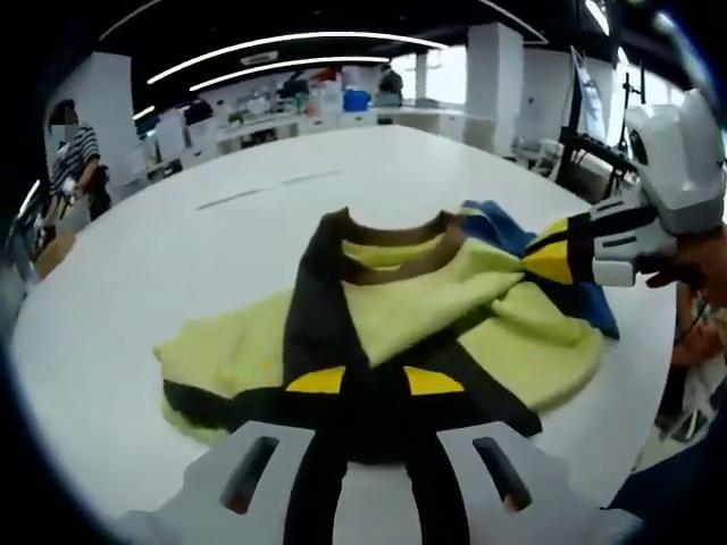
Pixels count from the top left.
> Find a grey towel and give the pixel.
I can't find the grey towel in this picture.
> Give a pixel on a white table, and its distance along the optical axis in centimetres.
x=205, y=239, 26.9 cm
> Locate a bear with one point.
I can't find the bear in this picture.
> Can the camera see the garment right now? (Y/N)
Y
